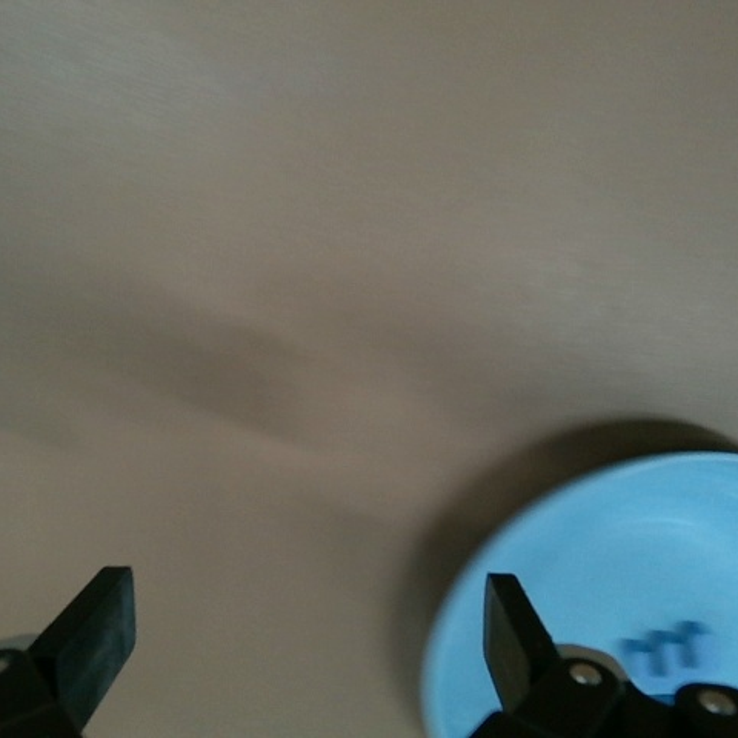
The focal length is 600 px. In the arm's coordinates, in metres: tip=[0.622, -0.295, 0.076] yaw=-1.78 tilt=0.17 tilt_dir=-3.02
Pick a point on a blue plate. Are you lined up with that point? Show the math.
Blue plate: at (658, 552)
Spot straight below the gripper: (310, 478)
Error right in the image ≈ 0.149 m
Error up in the image ≈ -0.040 m
Image right, in the arm's axes = (cos(yaw), sin(yaw)) = (cos(-1.78), sin(-1.78)) = (-0.208, -0.978)
Image up, in the arm's axes = (-sin(yaw), cos(yaw)) = (0.978, -0.208)
Move = error right × image right + error up × image up = 0.149 × (-0.208, -0.978) + (-0.040) × (0.978, -0.208) = (-0.070, -0.137) m
Goal = tip + move = (0.622, -0.295) + (-0.070, -0.137) = (0.552, -0.432) m
Distance to move = √((-0.070)² + (-0.137)²) = 0.154 m
Lined up (within 0.02 m)? 0.154 ≥ 0.02, so no
